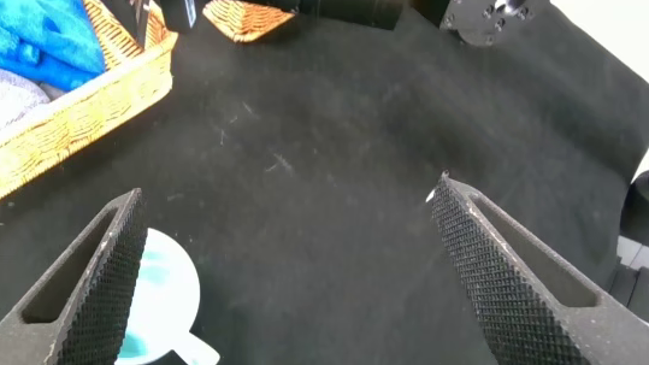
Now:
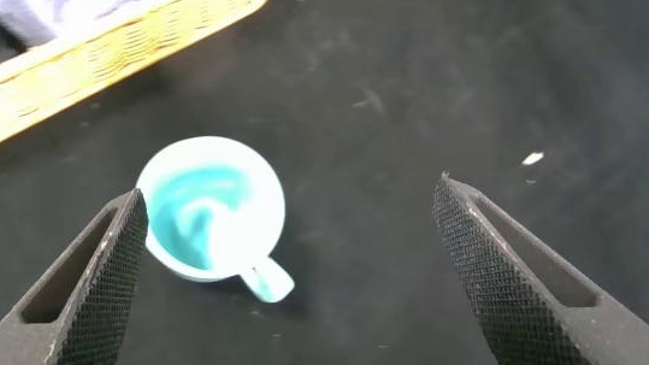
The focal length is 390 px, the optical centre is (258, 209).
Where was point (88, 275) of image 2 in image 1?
on the gripper
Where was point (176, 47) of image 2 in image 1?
[89, 139]
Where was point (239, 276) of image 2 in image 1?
[172, 352]
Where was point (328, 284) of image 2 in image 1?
[264, 345]
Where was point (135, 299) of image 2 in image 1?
out of view
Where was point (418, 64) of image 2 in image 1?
[318, 126]
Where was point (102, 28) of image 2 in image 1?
[9, 134]
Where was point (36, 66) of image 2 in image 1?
out of view
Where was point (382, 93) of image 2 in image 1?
[290, 156]
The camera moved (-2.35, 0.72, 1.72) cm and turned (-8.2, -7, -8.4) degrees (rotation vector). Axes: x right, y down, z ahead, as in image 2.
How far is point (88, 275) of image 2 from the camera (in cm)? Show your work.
In image 1: it moves with the camera, so can't triangulate
Depth: about 8.5 cm
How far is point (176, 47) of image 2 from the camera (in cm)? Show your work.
In image 1: (89, 139)
Lens distortion: small
With the camera's turn undone = (89, 139) rotated by (8.2, 7, 8.4) degrees = (153, 63)
Disparity in x = 153 - 176 = -23 px
Pixels from centre = 153 - 258 = -105 px
Depth = (focal length * move right - pixels from centre * move ahead) / disparity = (390 * (-2.35) - (-105) * 1.72) / (-23) = (-916.5 - (-180.6)) / (-23) = -735.9 / (-23) = 32.0 cm
